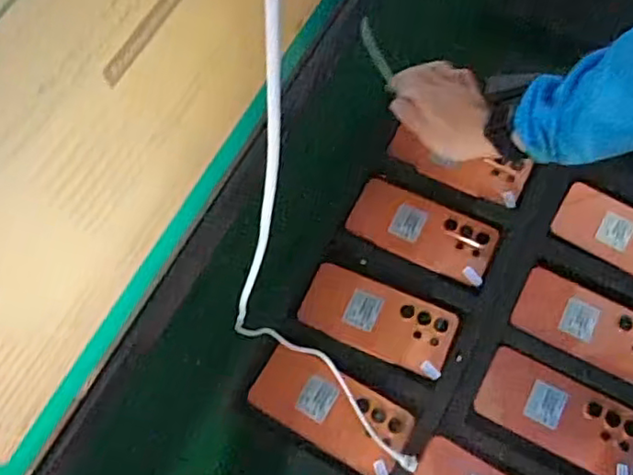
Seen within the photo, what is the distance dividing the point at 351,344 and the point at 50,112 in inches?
23.03

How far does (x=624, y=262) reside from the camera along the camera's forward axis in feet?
2.285

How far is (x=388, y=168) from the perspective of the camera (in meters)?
0.766

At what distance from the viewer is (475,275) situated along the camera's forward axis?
71.4 cm

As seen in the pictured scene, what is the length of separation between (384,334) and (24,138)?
593 mm

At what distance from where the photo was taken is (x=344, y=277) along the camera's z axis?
2.386 ft

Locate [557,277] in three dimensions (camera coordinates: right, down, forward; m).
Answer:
(0.278, 0.047, 0.701)

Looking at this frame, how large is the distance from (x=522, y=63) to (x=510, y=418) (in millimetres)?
671

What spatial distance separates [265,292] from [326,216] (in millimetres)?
120

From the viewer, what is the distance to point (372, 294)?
719mm

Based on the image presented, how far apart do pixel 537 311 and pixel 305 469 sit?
0.311 meters

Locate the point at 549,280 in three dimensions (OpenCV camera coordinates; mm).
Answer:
(269, 50, 700)

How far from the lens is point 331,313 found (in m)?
0.712

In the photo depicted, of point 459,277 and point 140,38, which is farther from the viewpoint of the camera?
point 459,277

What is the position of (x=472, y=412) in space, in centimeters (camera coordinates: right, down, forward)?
(16.6, 18.6, 64.9)

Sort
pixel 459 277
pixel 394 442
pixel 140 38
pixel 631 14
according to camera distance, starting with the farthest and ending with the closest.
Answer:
1. pixel 631 14
2. pixel 459 277
3. pixel 394 442
4. pixel 140 38

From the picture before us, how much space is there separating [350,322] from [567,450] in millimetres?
264

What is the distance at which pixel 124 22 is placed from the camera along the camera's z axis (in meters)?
0.151

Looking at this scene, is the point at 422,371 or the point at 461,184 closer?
the point at 422,371

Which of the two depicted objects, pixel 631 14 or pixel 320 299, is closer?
pixel 320 299

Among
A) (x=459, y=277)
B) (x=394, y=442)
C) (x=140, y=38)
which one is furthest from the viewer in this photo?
(x=459, y=277)

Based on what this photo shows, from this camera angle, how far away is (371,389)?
0.674m

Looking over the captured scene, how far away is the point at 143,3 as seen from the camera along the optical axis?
0.154 metres
